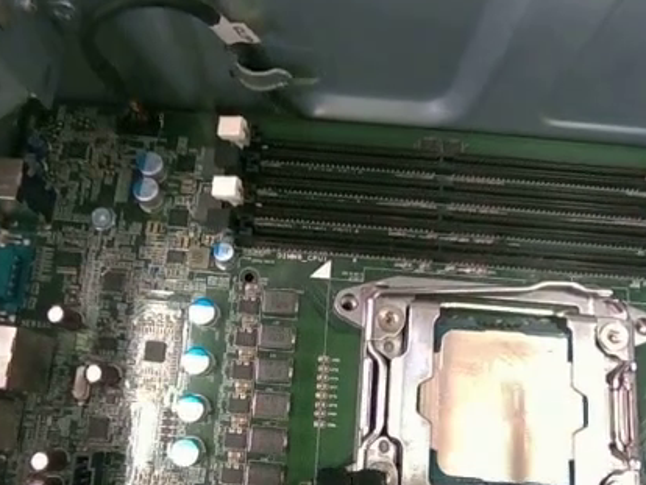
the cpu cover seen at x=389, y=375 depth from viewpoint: 185 millimeters
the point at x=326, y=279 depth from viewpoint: 198 millimeters
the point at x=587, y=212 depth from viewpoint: 205 millimeters
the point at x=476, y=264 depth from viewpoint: 200 millimeters
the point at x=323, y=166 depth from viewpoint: 207 millimeters
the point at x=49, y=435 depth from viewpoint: 182 millimeters
